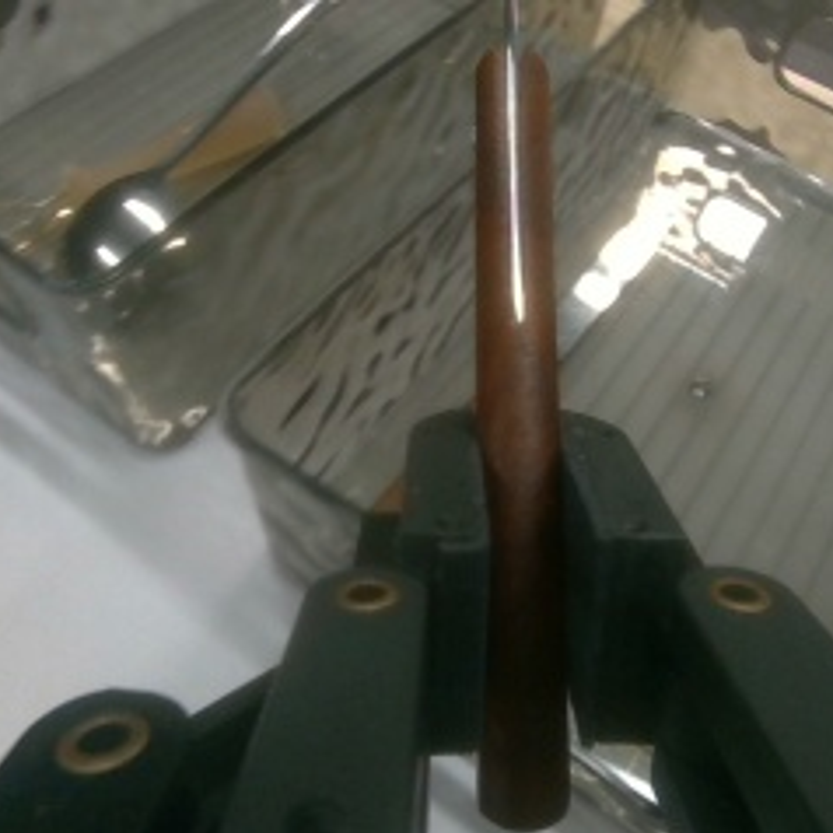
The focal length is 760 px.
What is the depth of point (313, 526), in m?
0.154
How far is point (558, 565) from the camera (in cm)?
9.0
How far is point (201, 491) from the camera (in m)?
0.217
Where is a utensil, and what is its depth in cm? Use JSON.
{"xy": [519, 435], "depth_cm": 9.5}
